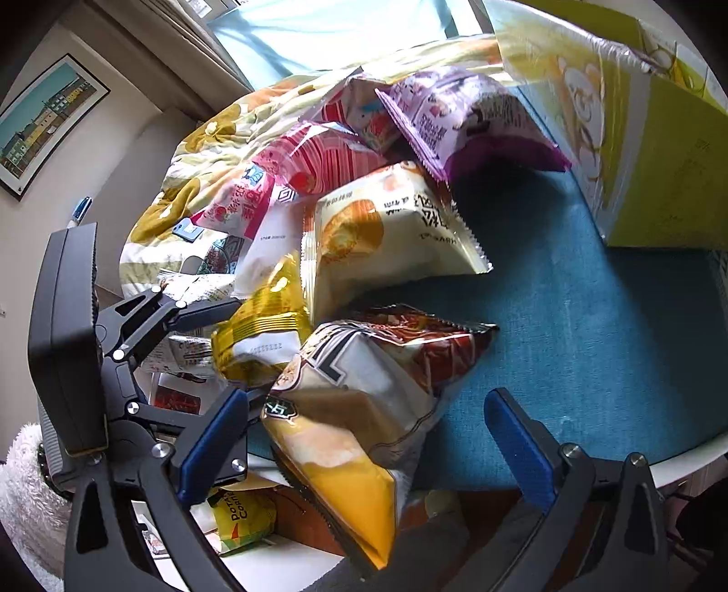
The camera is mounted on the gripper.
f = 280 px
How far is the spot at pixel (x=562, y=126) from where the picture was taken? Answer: 5.3 inches
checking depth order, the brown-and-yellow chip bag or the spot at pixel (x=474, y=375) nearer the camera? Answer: the brown-and-yellow chip bag
